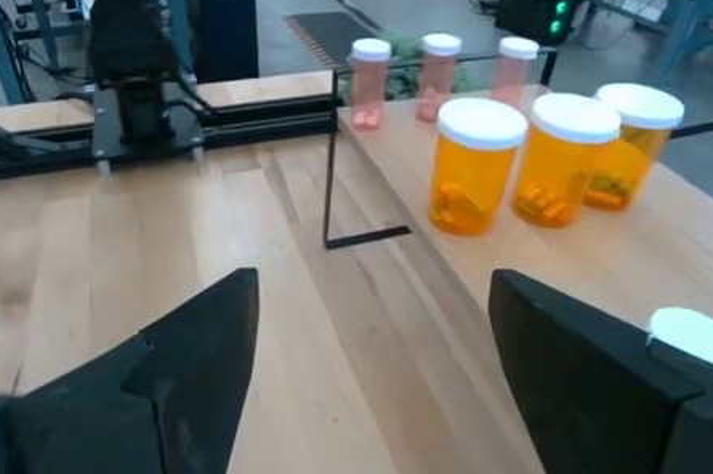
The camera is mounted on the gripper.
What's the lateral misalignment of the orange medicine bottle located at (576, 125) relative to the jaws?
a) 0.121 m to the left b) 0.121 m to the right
b

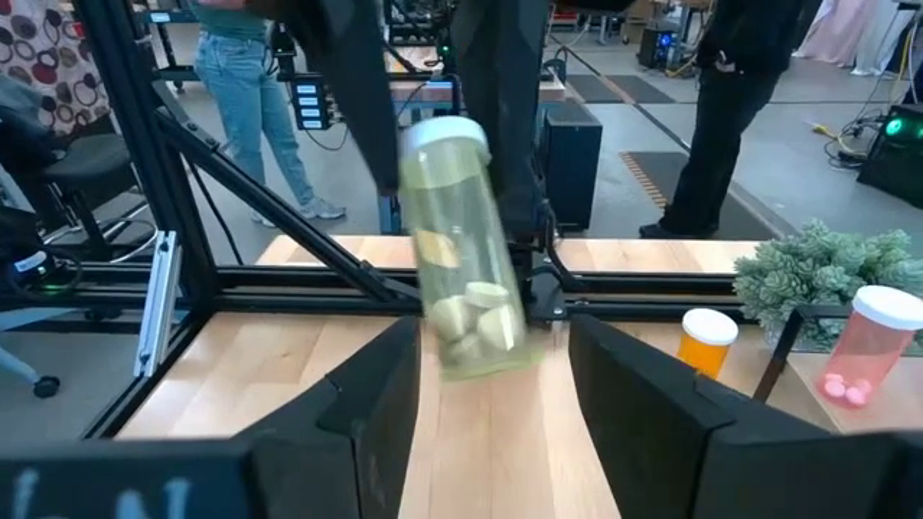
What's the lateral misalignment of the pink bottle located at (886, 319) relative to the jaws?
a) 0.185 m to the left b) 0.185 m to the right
b

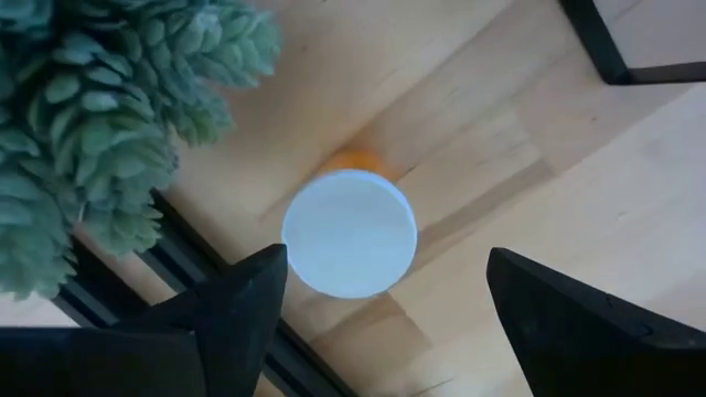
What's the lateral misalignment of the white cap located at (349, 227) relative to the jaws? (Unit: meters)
0.012 m to the left

